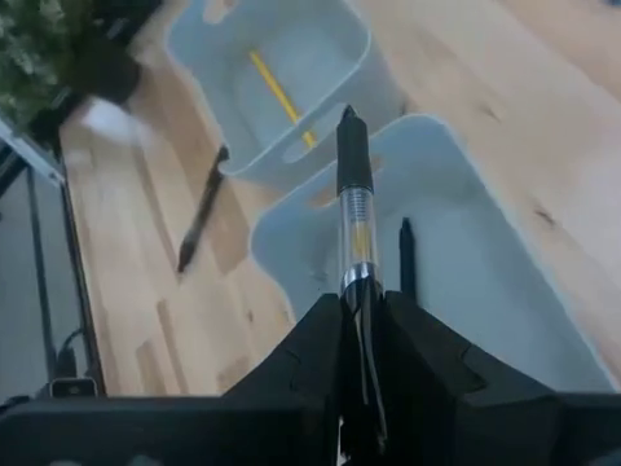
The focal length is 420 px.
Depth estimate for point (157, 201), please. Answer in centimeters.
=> 45.9
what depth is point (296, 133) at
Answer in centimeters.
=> 27.2
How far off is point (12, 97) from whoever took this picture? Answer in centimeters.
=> 43.5
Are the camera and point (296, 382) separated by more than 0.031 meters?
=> yes
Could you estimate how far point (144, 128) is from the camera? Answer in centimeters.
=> 50.8
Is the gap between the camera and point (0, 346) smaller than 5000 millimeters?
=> yes
